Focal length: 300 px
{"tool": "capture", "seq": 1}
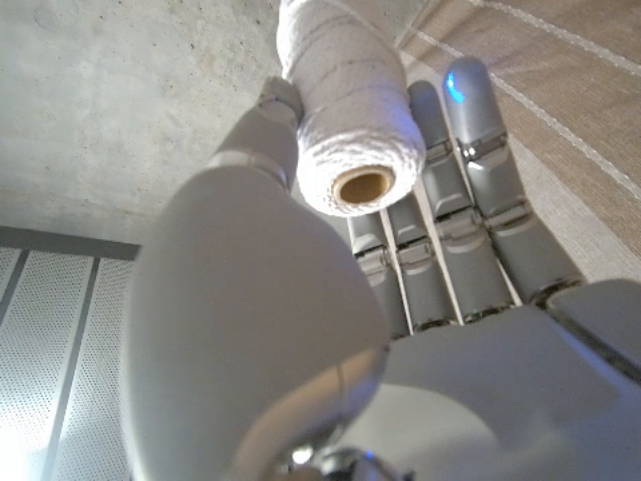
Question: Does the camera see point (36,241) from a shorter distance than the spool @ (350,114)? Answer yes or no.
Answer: No.

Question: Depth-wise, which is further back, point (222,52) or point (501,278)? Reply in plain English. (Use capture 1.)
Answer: Point (222,52) is deeper.

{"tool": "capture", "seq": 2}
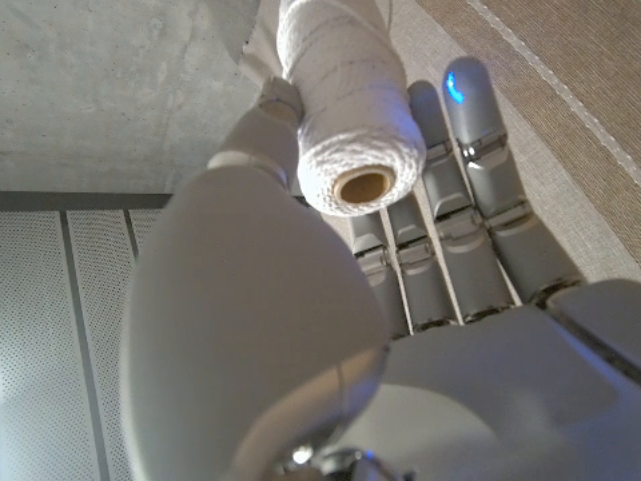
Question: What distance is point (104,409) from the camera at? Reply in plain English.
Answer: 879mm or so.

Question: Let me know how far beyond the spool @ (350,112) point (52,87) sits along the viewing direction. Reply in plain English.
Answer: Something like 800mm.

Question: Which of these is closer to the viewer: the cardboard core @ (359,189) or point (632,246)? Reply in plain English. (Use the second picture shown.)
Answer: The cardboard core @ (359,189) is closer.

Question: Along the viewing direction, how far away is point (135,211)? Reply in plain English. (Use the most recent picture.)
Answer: The depth is 1236mm.

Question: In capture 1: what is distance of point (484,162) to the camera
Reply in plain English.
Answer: Close to 103mm.

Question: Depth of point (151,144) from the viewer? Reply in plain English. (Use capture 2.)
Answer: The camera is 1142mm from point (151,144).

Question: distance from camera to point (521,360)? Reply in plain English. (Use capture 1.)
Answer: About 56mm from the camera.

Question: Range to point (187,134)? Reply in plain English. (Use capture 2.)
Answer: About 1166mm.

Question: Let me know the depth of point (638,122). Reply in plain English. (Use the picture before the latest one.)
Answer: It's 395mm away.

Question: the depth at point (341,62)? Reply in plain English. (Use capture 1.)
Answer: About 114mm.

